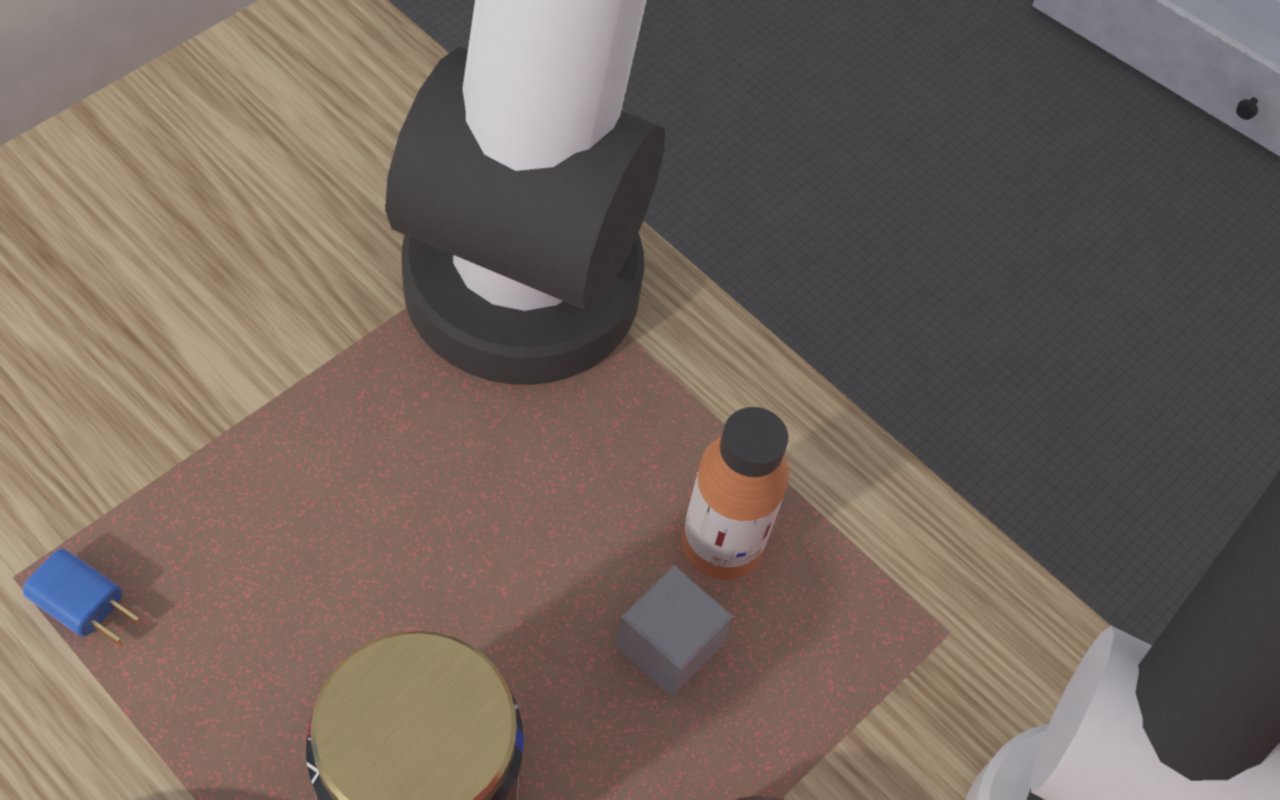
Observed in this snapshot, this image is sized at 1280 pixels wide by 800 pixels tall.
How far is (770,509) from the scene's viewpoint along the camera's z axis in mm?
739

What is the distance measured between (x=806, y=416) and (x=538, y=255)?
0.186 meters

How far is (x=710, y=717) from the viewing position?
0.758m

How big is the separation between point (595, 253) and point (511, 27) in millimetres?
116

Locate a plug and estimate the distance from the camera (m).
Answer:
(75, 594), 0.742 m

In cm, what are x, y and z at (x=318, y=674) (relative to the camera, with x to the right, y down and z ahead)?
(-15.4, 13.2, 75.1)

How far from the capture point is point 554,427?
83.4 cm

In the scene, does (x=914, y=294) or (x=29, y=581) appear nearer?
(x=29, y=581)

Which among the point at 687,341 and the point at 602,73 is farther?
the point at 687,341

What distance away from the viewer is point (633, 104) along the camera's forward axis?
79.87 inches

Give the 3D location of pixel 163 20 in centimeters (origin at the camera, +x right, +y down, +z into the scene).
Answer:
(-30.6, -24.4, 100.7)

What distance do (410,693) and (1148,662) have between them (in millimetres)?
291

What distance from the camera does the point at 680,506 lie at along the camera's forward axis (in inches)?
32.13

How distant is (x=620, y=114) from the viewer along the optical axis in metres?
0.770

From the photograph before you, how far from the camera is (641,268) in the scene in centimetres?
85.3

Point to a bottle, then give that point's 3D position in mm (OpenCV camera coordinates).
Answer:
[737,495], at (45, 44, 726)

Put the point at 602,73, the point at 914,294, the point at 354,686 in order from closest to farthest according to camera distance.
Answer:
the point at 354,686
the point at 602,73
the point at 914,294

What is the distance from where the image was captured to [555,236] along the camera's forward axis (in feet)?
2.458

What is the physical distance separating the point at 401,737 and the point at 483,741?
33 mm
